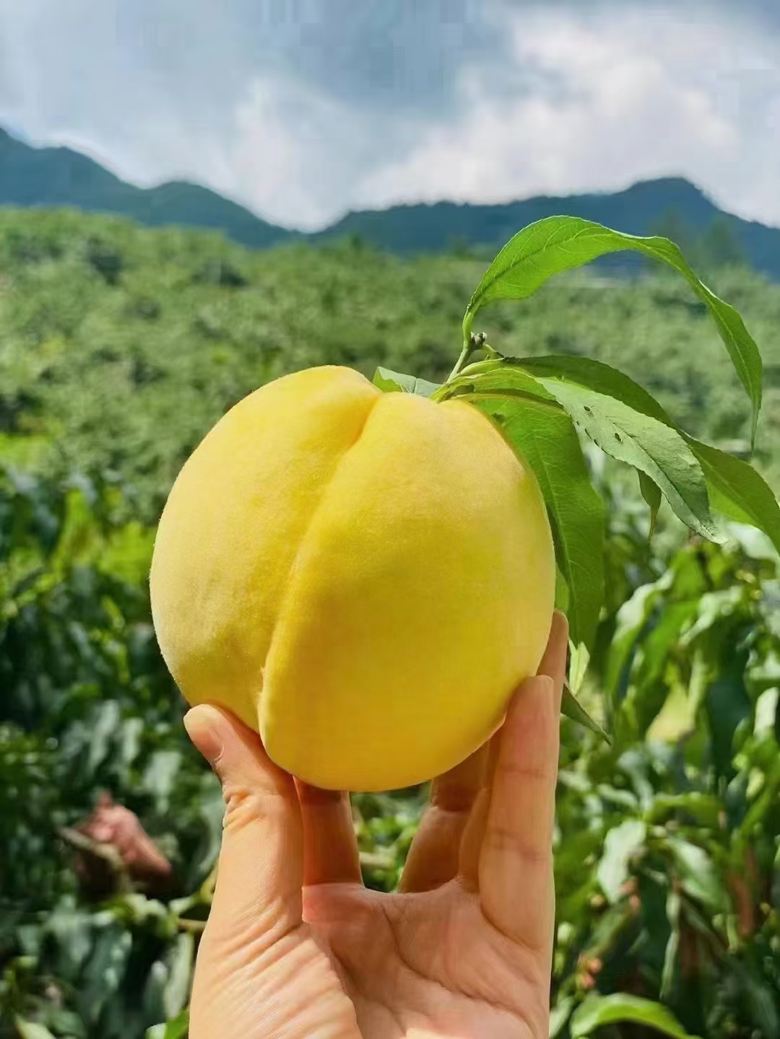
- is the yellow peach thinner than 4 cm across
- no
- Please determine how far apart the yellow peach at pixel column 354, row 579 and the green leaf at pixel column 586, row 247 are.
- about 10.3 cm
